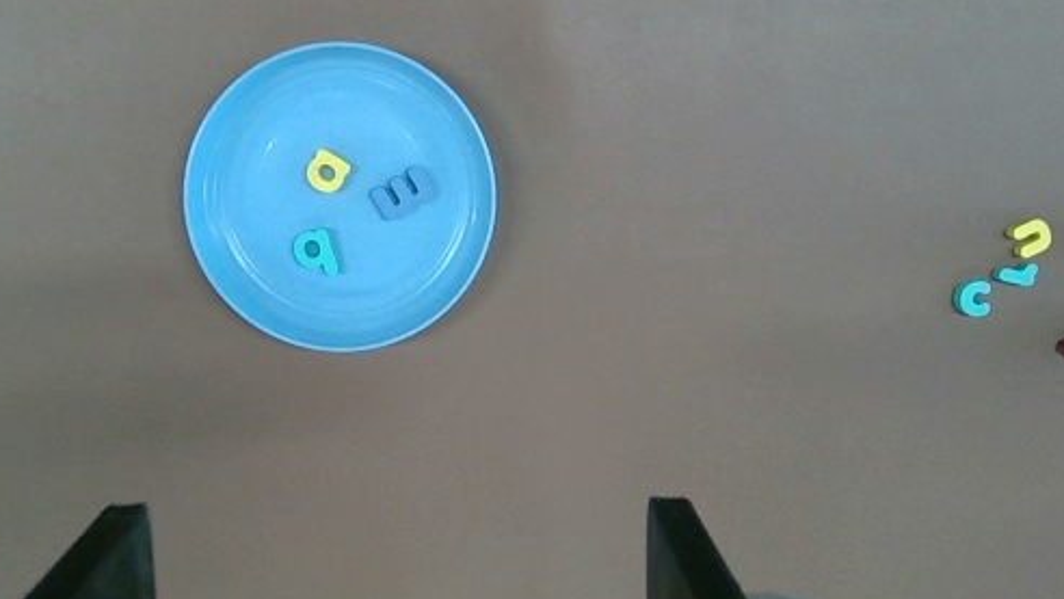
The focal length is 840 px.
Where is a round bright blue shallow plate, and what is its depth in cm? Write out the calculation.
Pixel: (360, 102)
Opposite edges: (230, 87), (449, 305)
Span in the image = √((449 − 230)² + (305 − 87)²) = 309 px
Actual span ≈ 19.7 cm
Distance from the camera = focal length × actual span / span in the image = 840 × 19.7 / 309 = 53.6 cm
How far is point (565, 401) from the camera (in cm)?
57.9
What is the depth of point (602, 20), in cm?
55.2
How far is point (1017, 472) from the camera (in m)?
0.60
